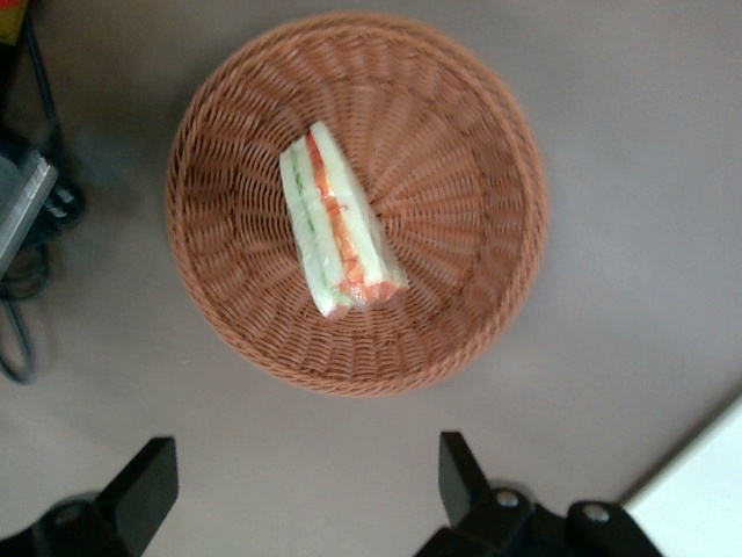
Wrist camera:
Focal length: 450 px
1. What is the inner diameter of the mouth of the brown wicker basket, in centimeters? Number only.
27.6
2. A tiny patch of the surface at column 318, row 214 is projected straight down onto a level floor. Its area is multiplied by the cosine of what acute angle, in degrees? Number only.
46
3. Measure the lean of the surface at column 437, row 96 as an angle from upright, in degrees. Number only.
31
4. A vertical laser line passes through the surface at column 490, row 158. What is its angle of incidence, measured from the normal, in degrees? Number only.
64
